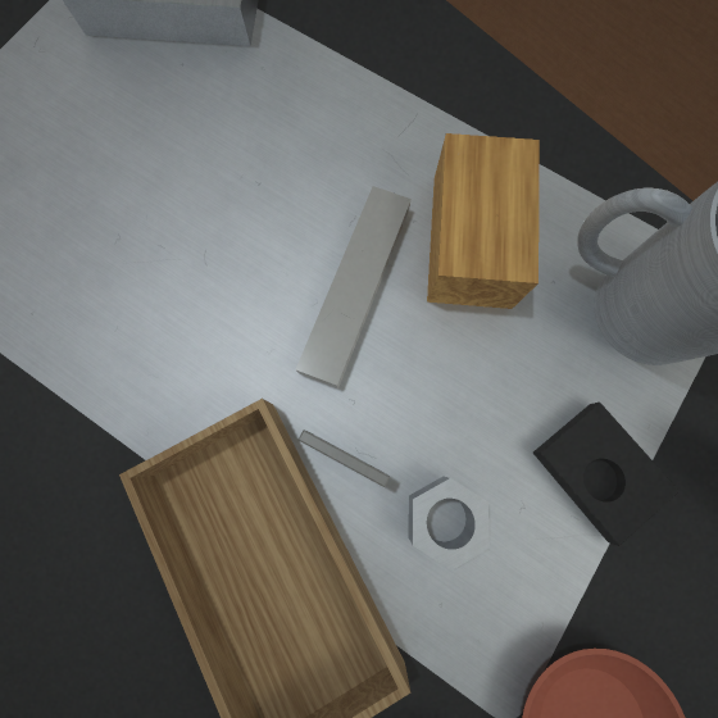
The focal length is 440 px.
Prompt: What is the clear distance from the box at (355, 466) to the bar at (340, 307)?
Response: about 2.9 cm

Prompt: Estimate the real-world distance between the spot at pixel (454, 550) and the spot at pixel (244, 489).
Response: about 11.6 cm

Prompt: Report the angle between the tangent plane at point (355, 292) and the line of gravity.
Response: about 90°

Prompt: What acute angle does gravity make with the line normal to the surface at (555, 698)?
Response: about 0°

